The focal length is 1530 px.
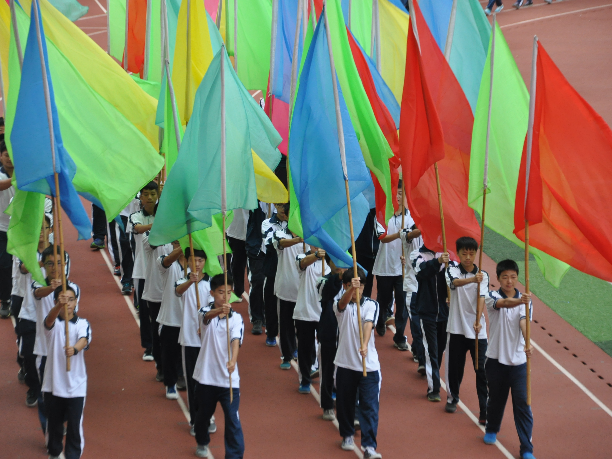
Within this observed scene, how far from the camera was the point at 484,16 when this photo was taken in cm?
1759

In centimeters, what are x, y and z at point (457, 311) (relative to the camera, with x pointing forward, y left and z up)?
(1617, -159, -87)

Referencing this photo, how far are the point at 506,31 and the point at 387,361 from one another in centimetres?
3745

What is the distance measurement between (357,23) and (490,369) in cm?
773

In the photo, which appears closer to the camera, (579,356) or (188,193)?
(188,193)

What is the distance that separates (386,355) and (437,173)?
160 inches

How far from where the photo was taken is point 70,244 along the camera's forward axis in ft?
86.5

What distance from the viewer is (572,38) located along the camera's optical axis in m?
53.0

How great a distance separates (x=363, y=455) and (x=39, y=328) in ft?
11.0

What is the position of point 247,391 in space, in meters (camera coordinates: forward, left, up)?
(17.44, 0.66, -1.84)

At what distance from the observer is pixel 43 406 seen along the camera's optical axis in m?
14.9

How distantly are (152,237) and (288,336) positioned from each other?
3767 mm

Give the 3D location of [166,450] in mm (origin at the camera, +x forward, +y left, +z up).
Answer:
(14998, 1361, -2157)

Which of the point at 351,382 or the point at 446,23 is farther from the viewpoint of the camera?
the point at 446,23

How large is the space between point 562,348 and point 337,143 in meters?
6.67

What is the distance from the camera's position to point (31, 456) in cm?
1466

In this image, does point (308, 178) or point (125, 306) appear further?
point (125, 306)

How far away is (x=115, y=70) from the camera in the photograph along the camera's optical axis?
17900mm

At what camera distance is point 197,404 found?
15.1 metres

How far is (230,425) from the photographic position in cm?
1387

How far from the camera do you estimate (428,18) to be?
19.3 m
